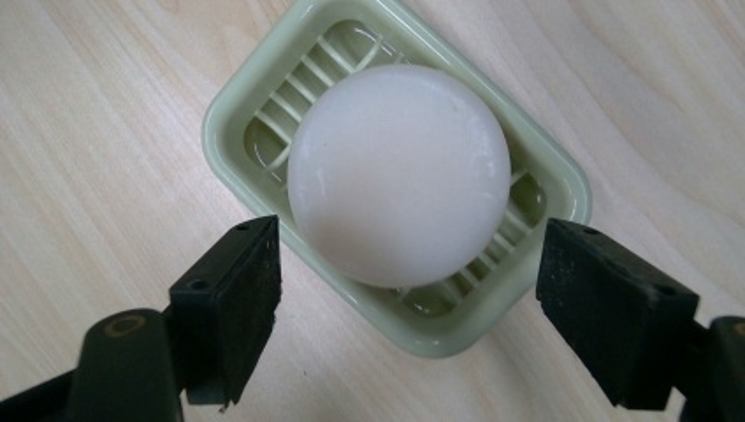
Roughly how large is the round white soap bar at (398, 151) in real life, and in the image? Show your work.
Real span ≈ 6.2 cm
Opposite edges: (398, 65), (398, 285)
Apparent span = 285 - 65 = 220 px
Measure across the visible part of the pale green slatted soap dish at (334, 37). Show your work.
Real span ≈ 12.0 cm
Opposite edges: (260, 46), (526, 289)
Apparent span = √((526 - 260)² + (289 - 46)²) = 360 px
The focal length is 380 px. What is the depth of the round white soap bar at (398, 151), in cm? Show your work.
Depth = focal length · real span / apparent span = 380 · 6.2 / 220 = 10.7 cm
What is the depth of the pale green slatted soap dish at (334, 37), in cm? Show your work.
Depth = focal length · real span / apparent span = 380 · 12.0 / 360 = 12.7 cm
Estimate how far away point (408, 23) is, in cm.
12.4
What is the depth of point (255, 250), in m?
0.079
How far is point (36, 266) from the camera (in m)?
0.179
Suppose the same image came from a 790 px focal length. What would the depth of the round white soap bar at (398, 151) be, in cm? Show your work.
Depth = focal length · real span / apparent span = 790 · 6.2 / 220 = 22.3 cm
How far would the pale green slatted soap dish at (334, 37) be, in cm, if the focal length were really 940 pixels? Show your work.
Depth = focal length · real span / apparent span = 940 · 12.0 / 360 = 31.3 cm
